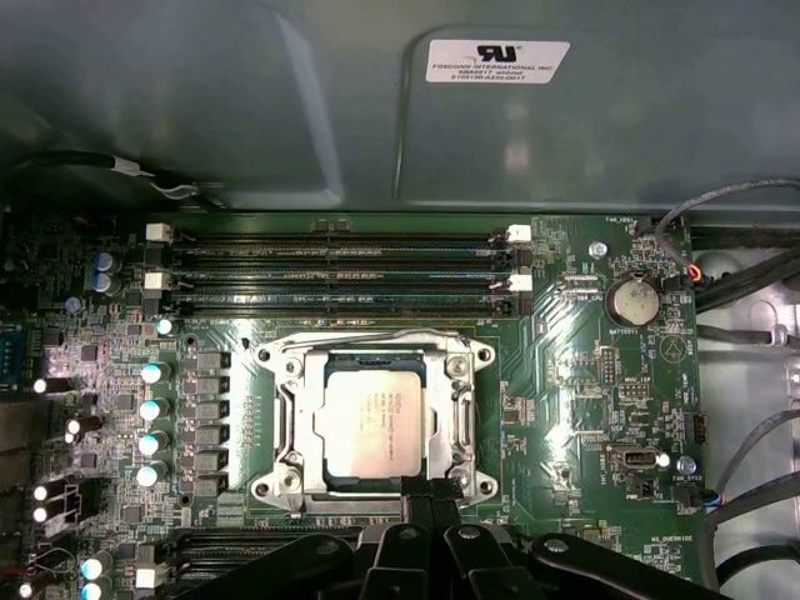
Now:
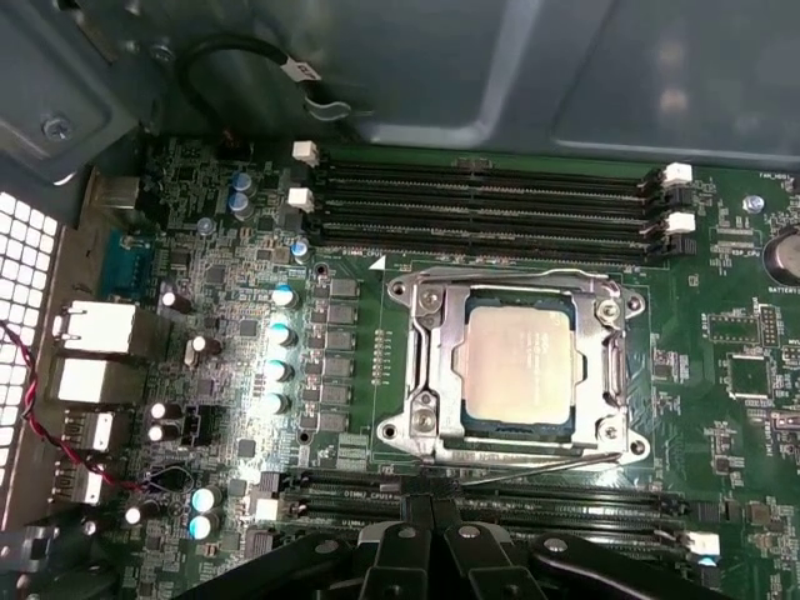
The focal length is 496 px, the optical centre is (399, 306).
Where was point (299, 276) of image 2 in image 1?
[170, 348]
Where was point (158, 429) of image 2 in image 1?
[42, 510]
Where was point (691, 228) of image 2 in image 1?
[529, 288]
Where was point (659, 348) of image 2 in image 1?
[508, 394]
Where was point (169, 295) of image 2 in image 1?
[40, 382]
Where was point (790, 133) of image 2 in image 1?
[619, 191]
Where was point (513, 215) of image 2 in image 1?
[369, 277]
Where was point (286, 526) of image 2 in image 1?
[170, 584]
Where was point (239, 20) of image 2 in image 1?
[51, 139]
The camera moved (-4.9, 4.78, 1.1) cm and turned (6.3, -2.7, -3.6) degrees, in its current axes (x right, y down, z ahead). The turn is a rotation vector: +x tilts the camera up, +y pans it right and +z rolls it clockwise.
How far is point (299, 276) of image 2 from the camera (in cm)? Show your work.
Match in image 1: (170, 348)
Lens distortion: small
With the camera's turn undone = (170, 348) rotated by (-6.3, 2.7, 3.6) degrees = (191, 388)
Parallax in y = 388 − 276 = 112 px
Pixels from centre = 388 − 306 = 82 px
Depth = (focal length × move down − pixels from centre × move ahead) / parallax = (496 × 4.78 − 82 × 1.1) / 112 = (2370.88 − 90.2) / 112 = 2280.68 / 112 = 20.4 cm
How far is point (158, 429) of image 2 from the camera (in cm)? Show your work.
Match in image 1: (42, 510)
Lens distortion: small
With the camera's turn undone = (42, 510) rotated by (-6.3, 2.7, 3.6) degrees = (46, 546)
Parallax in y = 546 − 429 = 117 px
Pixels from centre = 546 − 306 = 240 px
Depth = (focal length × move down − pixels from centre × move ahead) / parallax = (496 × 4.78 − 240 × 1.1) / 117 = (2370.88 − 264) / 117 = 2106.88 / 117 = 18.0 cm
